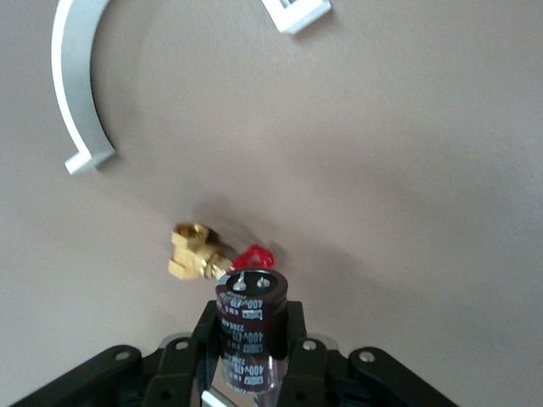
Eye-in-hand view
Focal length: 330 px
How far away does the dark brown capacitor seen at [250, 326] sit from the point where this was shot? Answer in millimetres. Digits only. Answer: 129
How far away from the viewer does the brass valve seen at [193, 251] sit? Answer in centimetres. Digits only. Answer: 23
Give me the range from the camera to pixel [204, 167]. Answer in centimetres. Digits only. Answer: 23
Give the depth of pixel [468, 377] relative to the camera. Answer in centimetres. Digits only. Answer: 23
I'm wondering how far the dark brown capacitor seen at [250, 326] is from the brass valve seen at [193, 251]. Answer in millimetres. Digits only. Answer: 108
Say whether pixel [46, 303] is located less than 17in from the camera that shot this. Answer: Yes
